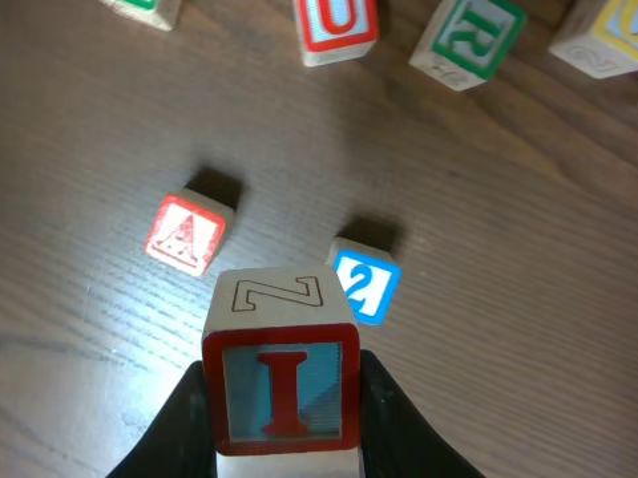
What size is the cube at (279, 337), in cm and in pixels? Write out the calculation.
Actual span ~ 4.2 cm
Opposite edges: (276, 268), (286, 452)
Apparent span = sqrt((286 - 276)**2 + (452 - 268)**2) = 184 px
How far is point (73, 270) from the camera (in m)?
0.232
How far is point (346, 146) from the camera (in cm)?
21.2
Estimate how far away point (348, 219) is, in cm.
21.9
